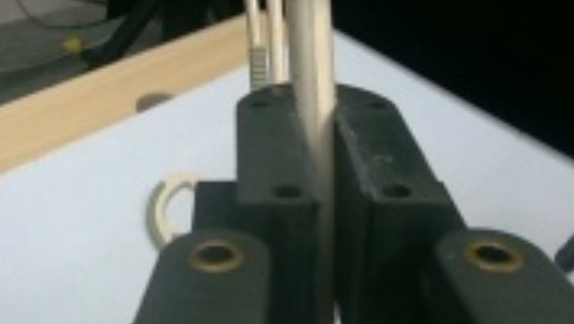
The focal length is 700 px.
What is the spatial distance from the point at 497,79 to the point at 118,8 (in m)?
0.905

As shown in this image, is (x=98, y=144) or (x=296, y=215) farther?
(x=98, y=144)

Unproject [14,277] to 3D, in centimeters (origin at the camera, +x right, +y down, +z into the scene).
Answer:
(-17.8, 7.5, 45.7)

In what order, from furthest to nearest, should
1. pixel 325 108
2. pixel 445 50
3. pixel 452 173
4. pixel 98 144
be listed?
pixel 445 50 → pixel 452 173 → pixel 98 144 → pixel 325 108

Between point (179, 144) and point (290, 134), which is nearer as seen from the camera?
point (290, 134)

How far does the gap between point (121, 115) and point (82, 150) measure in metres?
0.081

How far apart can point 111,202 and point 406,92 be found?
1.128ft

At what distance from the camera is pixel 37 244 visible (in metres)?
0.480

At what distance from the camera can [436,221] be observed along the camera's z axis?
79mm

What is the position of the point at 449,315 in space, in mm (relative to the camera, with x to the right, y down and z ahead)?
(15, 15, 70)

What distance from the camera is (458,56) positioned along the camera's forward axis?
122.6 centimetres

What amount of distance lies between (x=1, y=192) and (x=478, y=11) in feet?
2.939

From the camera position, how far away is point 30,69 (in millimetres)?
1682

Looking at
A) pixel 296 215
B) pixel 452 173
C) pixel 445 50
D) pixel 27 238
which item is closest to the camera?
pixel 296 215

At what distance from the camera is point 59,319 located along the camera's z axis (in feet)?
1.446

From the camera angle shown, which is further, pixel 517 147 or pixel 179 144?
pixel 517 147

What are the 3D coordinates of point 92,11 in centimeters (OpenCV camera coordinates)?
(-55.5, -43.0, 194.5)

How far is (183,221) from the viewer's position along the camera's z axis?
524 mm

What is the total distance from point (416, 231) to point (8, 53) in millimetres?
1801

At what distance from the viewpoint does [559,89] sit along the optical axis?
1121 millimetres

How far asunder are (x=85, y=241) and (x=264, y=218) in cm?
43.7

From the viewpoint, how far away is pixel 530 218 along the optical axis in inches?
24.32

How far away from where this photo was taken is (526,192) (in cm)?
64.6
